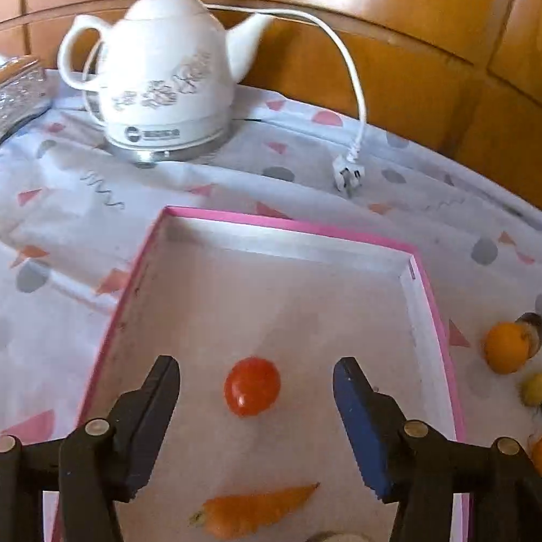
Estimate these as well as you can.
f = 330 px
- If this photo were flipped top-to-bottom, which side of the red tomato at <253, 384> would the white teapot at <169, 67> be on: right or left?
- left
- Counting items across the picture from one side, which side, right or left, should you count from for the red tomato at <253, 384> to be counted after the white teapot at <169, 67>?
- left
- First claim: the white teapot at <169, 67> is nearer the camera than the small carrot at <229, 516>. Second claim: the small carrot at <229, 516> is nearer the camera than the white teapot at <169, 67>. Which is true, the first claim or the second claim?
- the second claim
